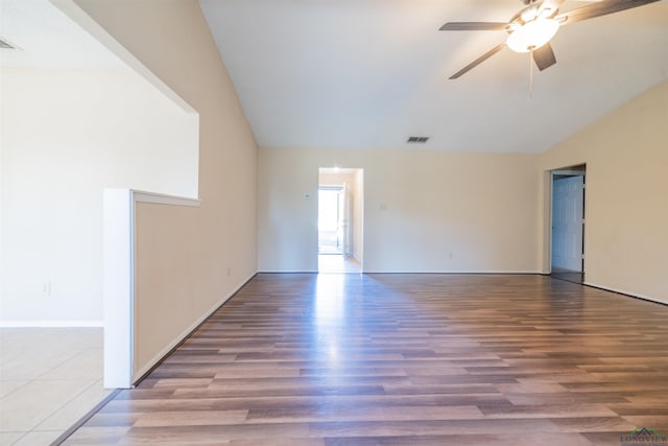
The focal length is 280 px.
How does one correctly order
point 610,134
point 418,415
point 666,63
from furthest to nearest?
point 610,134, point 666,63, point 418,415

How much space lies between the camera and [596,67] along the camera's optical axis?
3.53m

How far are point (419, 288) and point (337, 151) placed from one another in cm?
298

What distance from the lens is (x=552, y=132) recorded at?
4957mm

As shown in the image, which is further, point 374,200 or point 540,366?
point 374,200

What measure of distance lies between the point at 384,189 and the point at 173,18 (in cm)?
417

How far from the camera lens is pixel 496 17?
9.18 ft

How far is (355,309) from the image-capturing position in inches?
130

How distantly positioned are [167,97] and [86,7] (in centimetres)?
112

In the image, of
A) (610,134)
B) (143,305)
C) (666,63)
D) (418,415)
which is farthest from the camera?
(610,134)

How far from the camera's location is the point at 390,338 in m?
2.49

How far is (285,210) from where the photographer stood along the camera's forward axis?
558 centimetres

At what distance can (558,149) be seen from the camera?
5285 millimetres

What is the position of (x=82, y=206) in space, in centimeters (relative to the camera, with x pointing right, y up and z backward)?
(-244, 16, -275)

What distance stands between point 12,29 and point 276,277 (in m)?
4.14

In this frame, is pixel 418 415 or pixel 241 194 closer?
pixel 418 415

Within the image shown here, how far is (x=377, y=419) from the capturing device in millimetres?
1483

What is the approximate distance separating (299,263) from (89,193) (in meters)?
3.50

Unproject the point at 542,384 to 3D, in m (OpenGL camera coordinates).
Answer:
(1.33, -1.03, -1.81)

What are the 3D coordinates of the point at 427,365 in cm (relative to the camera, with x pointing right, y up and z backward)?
(67, -102, -204)

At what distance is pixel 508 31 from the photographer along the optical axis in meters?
2.25

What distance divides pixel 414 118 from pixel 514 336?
3404 mm

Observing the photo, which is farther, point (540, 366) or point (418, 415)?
point (540, 366)
